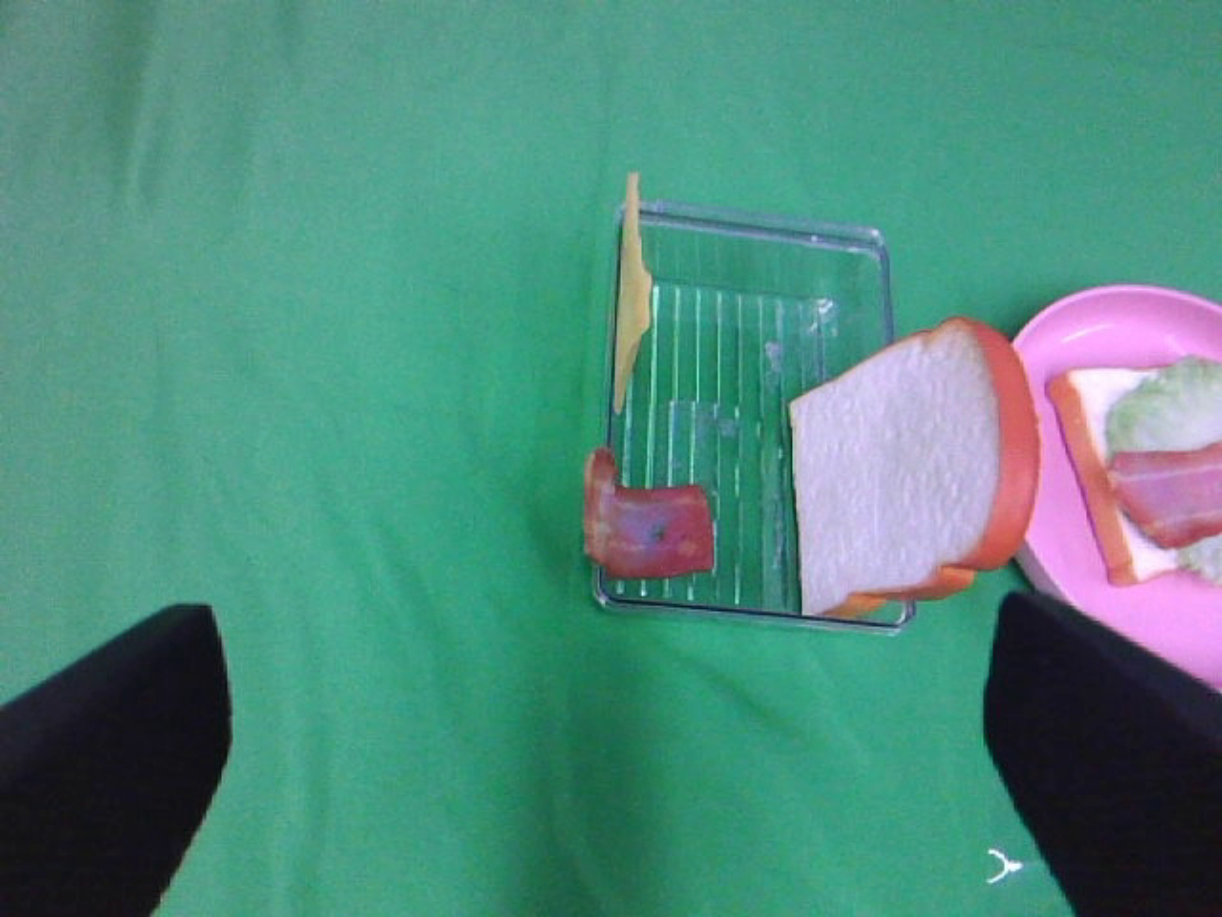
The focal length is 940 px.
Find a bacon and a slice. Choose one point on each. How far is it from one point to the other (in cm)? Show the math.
Bacon: pixel (1169, 491), depth ~ 44.5 cm
Slice: pixel (919, 444), depth ~ 36.4 cm
Gap across the image ~ 14.5 cm
Depth gap = 44.5 - 36.4 = 8.1 cm
Straight-line distance = sqrt(gap across the image**2 + depth gap**2) = sqrt(14.5**2 + 8.1**2) = 16.6 cm
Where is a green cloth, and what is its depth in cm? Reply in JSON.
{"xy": [308, 234], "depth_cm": 46.2}
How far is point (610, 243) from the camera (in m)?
0.487
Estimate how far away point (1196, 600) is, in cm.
45.6
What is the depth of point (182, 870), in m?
0.358
